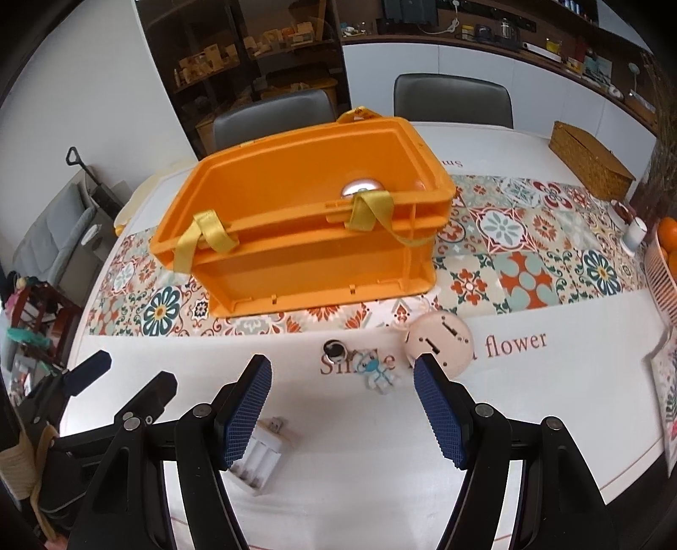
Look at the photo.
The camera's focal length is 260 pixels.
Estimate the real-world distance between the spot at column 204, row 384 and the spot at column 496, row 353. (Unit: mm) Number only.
347
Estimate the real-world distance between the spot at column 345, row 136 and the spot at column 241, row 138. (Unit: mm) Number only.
523
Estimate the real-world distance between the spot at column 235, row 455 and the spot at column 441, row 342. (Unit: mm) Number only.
208
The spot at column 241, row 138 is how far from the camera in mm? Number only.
635
